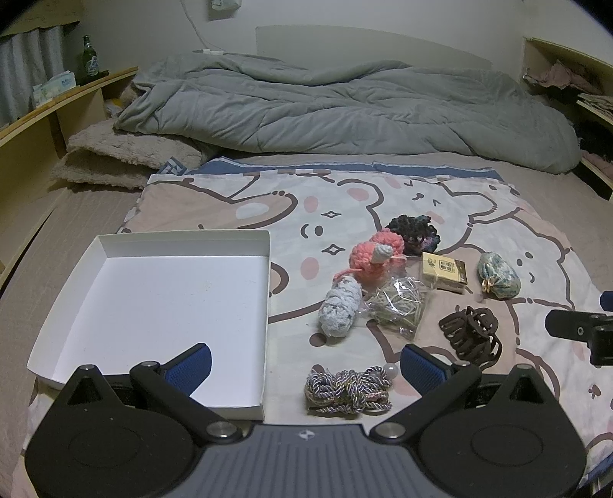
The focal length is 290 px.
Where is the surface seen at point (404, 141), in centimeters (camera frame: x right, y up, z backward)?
(29.6, 41.5, -75.3)

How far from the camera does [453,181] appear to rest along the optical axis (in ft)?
2.027

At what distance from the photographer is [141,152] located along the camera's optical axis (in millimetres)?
594

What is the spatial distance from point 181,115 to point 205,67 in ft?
1.069

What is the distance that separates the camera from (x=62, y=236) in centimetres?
49.5

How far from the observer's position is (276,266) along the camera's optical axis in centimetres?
43.9

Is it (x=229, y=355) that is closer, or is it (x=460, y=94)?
(x=229, y=355)

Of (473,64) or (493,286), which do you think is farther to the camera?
(473,64)

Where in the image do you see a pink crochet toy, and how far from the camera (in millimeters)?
[374, 257], 344 millimeters

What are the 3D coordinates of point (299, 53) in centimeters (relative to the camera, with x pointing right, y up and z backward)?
(-2.5, 95.9, -93.2)

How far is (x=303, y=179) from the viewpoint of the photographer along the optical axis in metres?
0.591

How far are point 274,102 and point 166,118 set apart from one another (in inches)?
12.62

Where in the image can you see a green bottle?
(89, 58)

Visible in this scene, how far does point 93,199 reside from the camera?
59.9 centimetres

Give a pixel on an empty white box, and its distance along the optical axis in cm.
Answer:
(153, 303), 37.1 cm

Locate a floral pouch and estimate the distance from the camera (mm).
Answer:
(498, 275), 364 mm

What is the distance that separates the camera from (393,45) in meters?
0.884

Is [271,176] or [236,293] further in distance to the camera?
[271,176]

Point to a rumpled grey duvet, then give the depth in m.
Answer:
[345, 111], 0.743 m

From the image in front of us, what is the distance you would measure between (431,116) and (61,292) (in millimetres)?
1030

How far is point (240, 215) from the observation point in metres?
0.529

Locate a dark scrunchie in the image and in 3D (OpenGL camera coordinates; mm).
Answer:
(416, 234), at (180, 75, -438)

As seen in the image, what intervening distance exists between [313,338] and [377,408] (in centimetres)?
11.8
